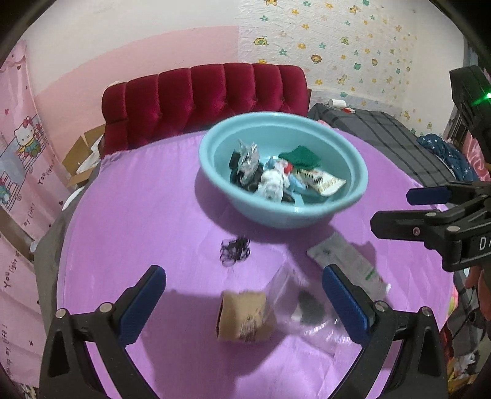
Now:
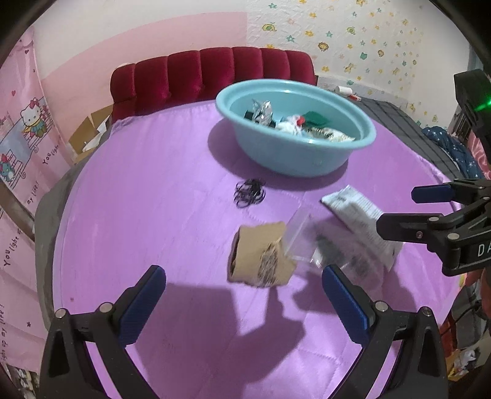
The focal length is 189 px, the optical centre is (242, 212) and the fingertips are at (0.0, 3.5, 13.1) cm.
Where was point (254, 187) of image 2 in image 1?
[239, 246]
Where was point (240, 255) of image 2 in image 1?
[223, 320]
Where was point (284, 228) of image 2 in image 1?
[264, 298]
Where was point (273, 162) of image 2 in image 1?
[259, 217]
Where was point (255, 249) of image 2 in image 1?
[237, 316]
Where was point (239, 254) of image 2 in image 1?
[222, 319]
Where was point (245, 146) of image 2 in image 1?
[230, 200]
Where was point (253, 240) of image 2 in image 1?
[235, 307]
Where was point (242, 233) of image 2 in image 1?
[225, 300]
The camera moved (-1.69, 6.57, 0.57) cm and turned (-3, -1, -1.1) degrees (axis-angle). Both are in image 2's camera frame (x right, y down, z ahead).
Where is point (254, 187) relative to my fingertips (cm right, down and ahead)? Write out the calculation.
In image 1: (239, 246)
Lens distortion: small
Without the rotation = (239, 246) rotated by (3, 1, 1.1) degrees = (242, 236)
Shift in y = 236 - 187 = 49 px
Pixels from centre = 236 - 212 = 24 px
Depth = (focal length * move down - pixels from centre * move ahead) / shift = (189 * 6.57 - 24 * 0.57) / 49 = (1241.73 - 13.68) / 49 = 1228.05 / 49 = 25.1 cm
Right of the camera = (x - centre x) * depth / focal length = (254 - 242) * 25.1 / 189 = 1.6 cm
Down from the camera = (y - centre y) * depth / focal length = (187 - 212) * 25.1 / 189 = -3.3 cm
From the fingertips = (right, down, depth) - fingertips = (1.6, -3.3, 25.1) - (0.0, 3.5, 13.1) = (1.6, -6.8, 12.0) cm
Would closing now pinch that exact spot? no
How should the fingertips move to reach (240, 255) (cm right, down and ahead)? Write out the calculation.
In image 1: (223, 320)
Lens distortion: too large to triangulate
Estimated depth ~ 16.3 cm
Right of the camera = (x - centre x) * depth / focal length = (240 - 242) * 16.3 / 189 = -0.2 cm
Down from the camera = (y - centre y) * depth / focal length = (255 - 212) * 16.3 / 189 = 3.7 cm
From the fingertips = (right, down, depth) - fingertips = (-0.2, 3.7, 16.3) - (0.0, 3.5, 13.1) = (-0.2, 0.2, 3.2) cm
Would closing now pinch that exact spot? no
